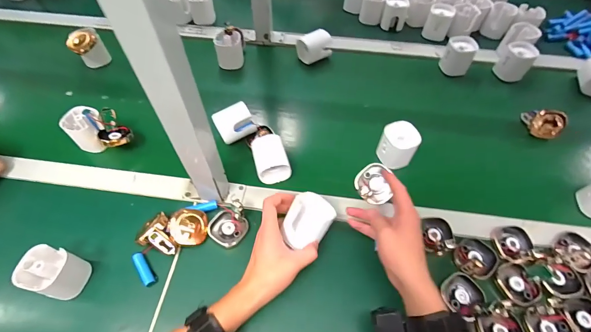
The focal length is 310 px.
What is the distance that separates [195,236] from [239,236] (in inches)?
2.58

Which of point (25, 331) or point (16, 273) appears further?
point (25, 331)

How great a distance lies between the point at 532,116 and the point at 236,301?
630 mm

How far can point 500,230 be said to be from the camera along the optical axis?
0.481m

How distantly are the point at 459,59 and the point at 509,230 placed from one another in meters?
0.384

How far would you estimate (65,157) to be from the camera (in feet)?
1.947

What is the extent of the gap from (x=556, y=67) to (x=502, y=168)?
0.271 meters

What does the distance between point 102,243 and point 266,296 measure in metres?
0.296

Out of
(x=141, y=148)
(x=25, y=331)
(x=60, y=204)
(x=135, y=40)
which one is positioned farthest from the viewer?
(x=141, y=148)

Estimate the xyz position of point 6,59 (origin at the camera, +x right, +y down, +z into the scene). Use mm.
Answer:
(-1070, -393, 1143)

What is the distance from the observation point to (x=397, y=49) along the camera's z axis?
75.3 cm

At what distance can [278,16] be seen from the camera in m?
0.896

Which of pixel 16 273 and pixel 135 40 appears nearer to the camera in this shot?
pixel 135 40

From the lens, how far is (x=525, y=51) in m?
0.660

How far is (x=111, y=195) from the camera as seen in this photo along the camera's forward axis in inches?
20.21

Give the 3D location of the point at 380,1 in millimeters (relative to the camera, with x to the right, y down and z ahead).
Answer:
(206, -401, 752)

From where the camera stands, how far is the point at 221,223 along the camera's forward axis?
48.0cm

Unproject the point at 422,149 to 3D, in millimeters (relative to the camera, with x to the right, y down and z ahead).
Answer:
(340, -45, 826)

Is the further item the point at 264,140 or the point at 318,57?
the point at 318,57

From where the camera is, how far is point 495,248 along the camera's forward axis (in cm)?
45.8

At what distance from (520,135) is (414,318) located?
0.486 meters

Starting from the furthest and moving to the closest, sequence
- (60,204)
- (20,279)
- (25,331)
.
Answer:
(60,204), (25,331), (20,279)

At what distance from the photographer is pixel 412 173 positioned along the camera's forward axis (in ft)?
2.779
